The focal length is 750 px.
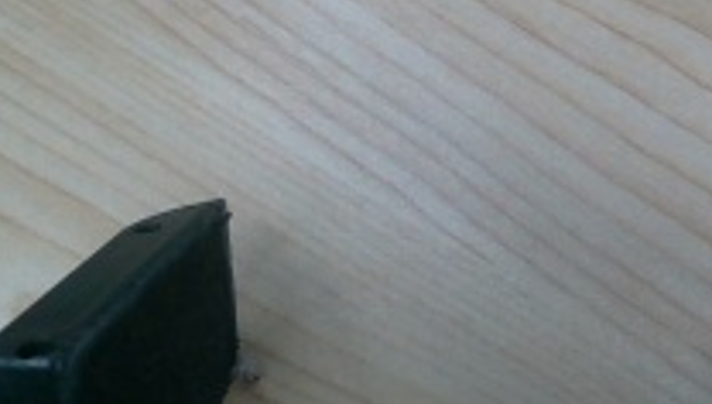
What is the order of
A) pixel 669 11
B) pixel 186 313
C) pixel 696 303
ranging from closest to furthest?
pixel 186 313, pixel 696 303, pixel 669 11

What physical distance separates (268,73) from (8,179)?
4.4 centimetres

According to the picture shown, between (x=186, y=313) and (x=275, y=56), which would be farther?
(x=275, y=56)

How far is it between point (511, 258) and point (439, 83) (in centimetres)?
3.3

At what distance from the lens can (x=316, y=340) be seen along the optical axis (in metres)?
0.11

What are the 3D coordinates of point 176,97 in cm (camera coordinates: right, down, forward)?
(-2.9, -1.7, 12.8)

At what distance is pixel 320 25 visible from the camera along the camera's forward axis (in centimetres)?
13.2

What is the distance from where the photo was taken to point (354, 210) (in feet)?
0.38

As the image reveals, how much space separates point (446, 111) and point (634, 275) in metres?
0.04

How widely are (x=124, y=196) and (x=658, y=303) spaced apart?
82mm

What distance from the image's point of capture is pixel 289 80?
0.13 m

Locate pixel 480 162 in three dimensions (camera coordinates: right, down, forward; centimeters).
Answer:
(2.0, -0.6, 11.6)

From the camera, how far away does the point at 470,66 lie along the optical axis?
0.408 feet

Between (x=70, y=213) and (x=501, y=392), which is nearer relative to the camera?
(x=501, y=392)

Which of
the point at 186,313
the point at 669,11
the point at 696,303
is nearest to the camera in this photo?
the point at 186,313

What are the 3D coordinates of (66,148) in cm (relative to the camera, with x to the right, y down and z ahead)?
(-4.5, -0.8, 12.6)

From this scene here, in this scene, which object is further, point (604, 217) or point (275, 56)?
point (275, 56)

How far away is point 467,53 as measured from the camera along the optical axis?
12.6 cm

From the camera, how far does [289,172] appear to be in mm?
119

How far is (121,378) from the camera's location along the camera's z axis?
0.07 metres

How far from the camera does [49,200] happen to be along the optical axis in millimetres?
122

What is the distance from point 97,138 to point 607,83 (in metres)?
0.08
